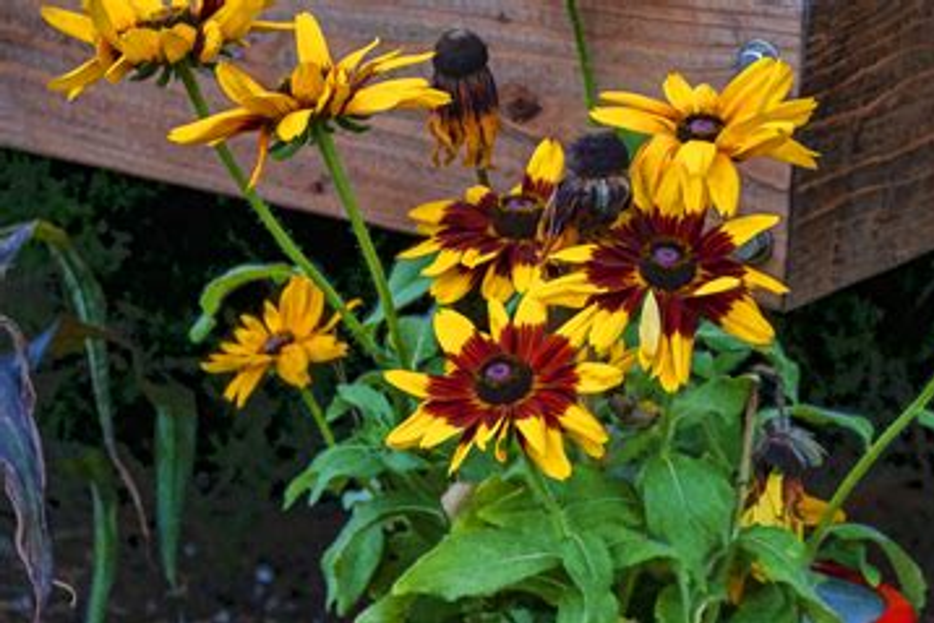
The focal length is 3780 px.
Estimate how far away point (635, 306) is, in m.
1.763
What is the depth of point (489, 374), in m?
1.772
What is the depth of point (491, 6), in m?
2.125
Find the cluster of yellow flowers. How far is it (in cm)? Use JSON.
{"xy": [601, 267], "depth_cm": 177.0}
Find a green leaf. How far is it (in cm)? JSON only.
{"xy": [97, 566], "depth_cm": 220.3}
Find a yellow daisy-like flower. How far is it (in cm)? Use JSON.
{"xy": [311, 95], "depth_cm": 181.4}
